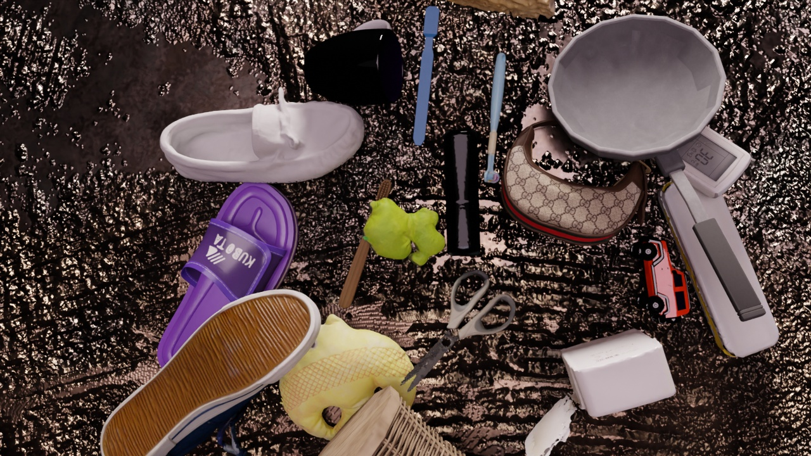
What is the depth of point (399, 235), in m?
0.67
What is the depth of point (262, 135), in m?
0.66
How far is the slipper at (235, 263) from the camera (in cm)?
69.6
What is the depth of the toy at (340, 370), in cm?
69.1
